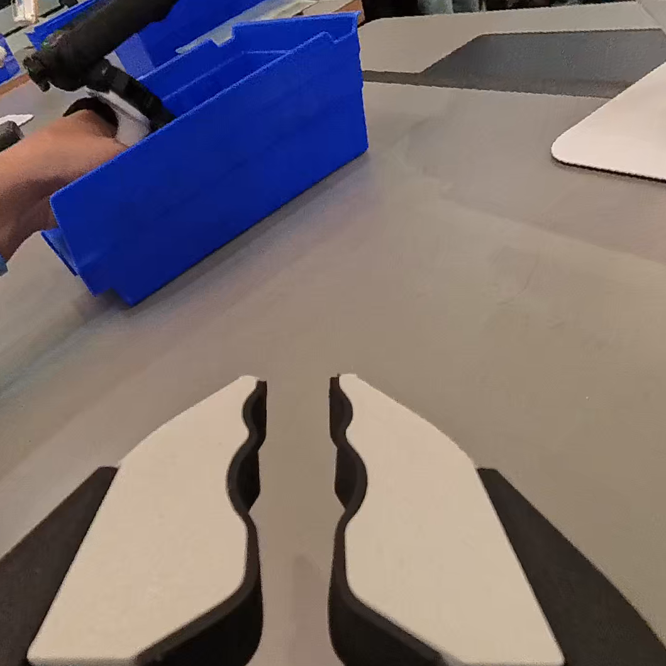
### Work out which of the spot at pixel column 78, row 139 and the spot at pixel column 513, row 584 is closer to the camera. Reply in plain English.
The spot at pixel column 513, row 584.

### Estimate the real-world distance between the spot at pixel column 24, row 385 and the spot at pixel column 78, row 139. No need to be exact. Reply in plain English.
My estimate is 19 cm.

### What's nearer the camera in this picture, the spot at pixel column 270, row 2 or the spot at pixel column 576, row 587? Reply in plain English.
Pretty sure it's the spot at pixel column 576, row 587.

